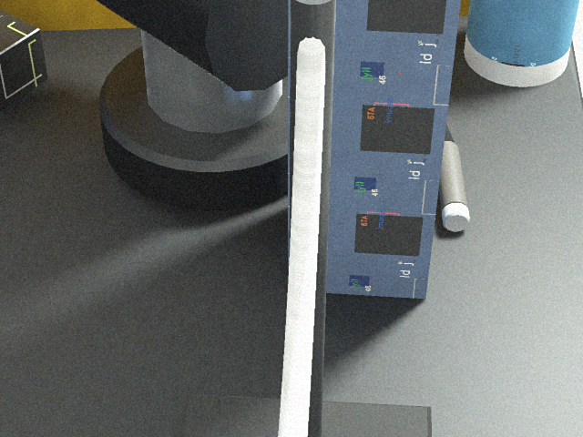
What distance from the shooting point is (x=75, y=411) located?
1.843 ft

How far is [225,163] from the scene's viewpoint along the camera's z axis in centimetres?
63.5

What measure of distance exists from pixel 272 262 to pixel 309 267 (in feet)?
0.803

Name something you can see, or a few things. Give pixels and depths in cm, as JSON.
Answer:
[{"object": "marker", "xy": [453, 188], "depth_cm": 65.1}]

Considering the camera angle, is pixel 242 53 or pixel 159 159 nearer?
pixel 242 53

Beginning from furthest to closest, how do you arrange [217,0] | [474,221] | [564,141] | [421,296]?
[564,141]
[474,221]
[421,296]
[217,0]

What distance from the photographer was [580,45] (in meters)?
2.077

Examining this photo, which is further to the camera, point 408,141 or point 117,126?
point 117,126

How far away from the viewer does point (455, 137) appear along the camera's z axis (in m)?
0.703

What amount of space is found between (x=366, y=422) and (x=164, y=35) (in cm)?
21.1

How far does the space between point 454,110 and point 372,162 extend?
0.183 metres

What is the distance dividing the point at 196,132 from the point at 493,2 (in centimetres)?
19.3

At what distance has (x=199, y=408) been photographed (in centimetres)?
54.5

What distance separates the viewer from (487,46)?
2.389 ft

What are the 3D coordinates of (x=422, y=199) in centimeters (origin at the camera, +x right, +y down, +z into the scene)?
(6.0, -0.9, 56.6)

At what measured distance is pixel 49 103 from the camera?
0.724 m

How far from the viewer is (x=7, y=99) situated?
718 mm

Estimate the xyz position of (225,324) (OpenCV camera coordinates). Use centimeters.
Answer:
(-3.2, 5.2, 60.0)
